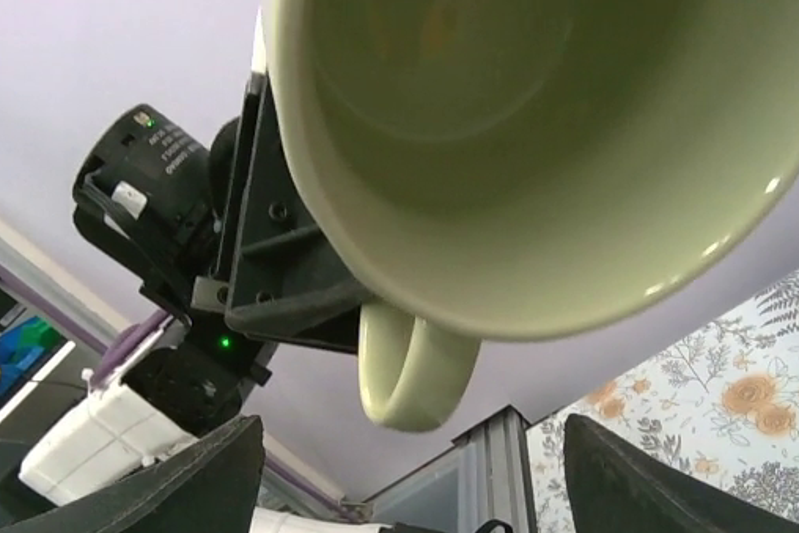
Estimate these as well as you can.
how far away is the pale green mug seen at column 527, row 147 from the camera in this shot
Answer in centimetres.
14.6

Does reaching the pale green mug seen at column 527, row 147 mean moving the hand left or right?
right

